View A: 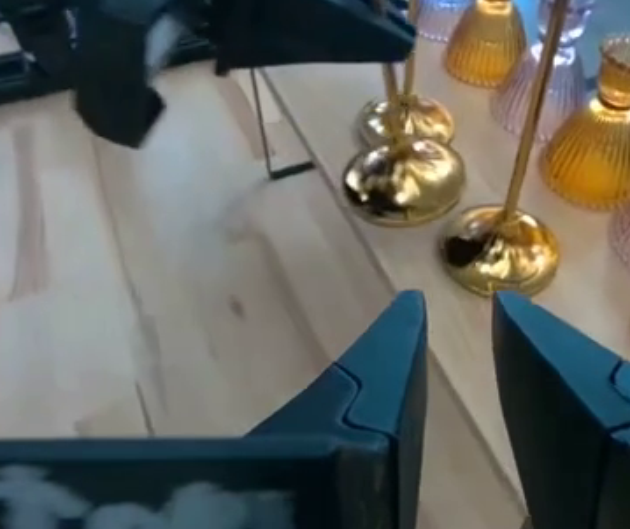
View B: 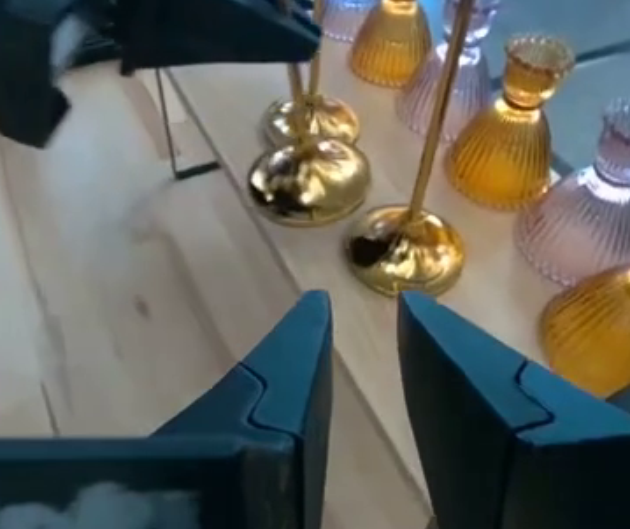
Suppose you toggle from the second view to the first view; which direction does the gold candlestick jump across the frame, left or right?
right
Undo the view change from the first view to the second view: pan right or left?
left
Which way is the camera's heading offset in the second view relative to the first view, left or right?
right
